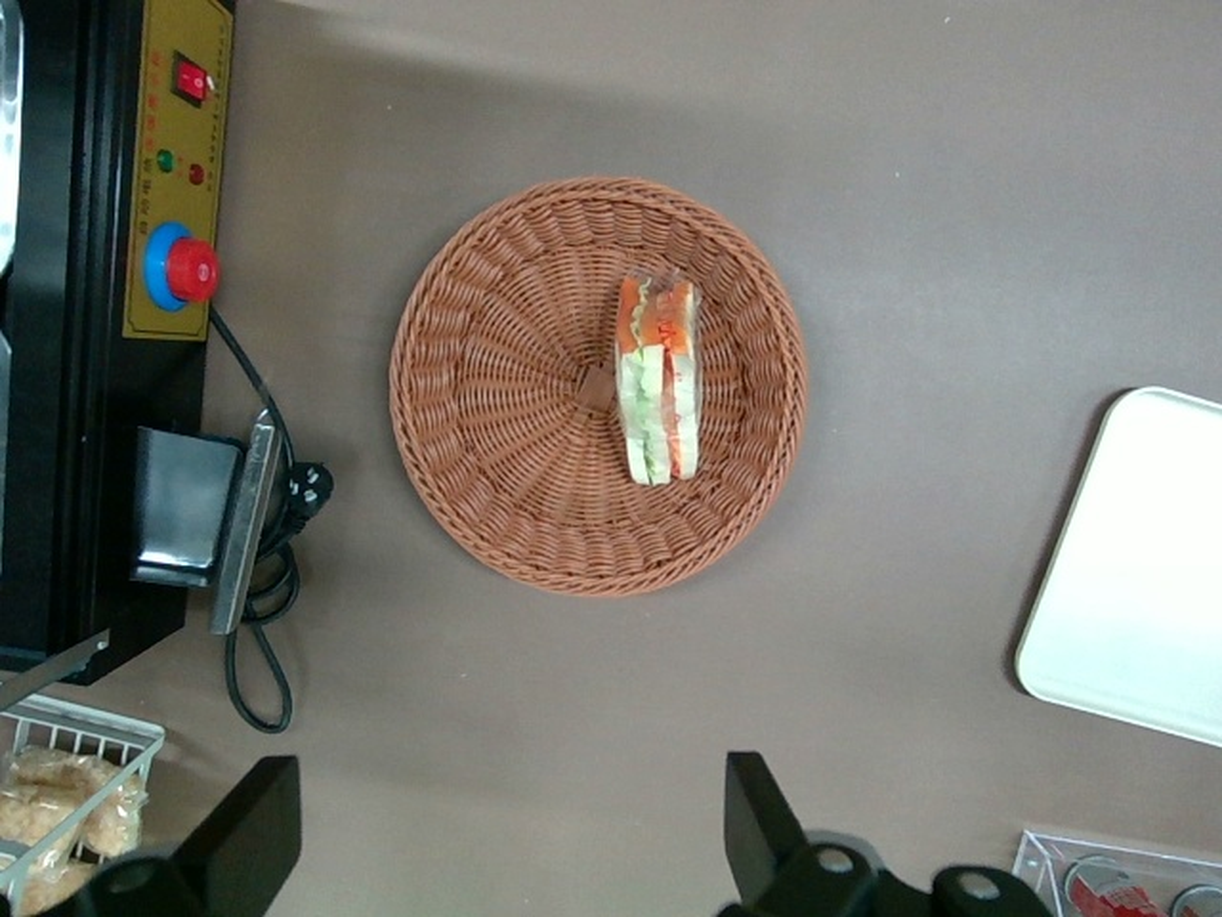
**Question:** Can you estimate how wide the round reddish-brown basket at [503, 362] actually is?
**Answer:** 289 mm or so.

